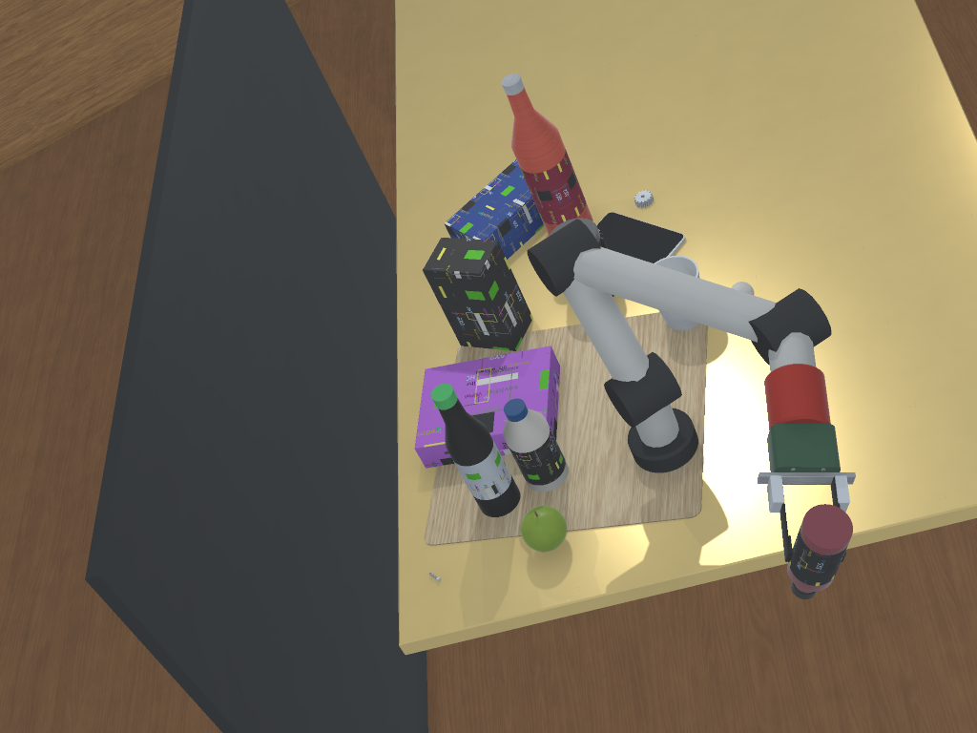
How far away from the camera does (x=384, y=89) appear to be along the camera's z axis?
14.869 ft

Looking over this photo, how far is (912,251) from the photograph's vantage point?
2.20 metres

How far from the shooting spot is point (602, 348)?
78.12 inches

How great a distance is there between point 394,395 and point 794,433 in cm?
171.9

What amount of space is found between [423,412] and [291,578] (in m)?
0.44

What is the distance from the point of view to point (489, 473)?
206.1 cm

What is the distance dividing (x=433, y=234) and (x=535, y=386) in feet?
1.60

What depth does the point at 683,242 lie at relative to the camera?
7.761 feet

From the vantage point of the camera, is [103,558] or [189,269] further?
[189,269]

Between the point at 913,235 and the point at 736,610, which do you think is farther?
the point at 736,610

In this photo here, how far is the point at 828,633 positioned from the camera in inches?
111.50

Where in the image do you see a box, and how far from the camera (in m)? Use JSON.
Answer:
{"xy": [478, 293], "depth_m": 2.251}

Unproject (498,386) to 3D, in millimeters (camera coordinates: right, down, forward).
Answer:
(14, 28, 2224)

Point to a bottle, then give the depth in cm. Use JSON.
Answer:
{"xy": [533, 447], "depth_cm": 205.8}

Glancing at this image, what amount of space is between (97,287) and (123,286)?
0.296 feet

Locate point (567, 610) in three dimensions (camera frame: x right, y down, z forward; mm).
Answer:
(102, 315, 1997)

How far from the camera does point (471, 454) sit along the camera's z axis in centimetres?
202.7

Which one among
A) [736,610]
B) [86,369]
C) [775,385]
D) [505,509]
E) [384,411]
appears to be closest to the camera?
[775,385]

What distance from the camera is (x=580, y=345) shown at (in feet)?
7.52
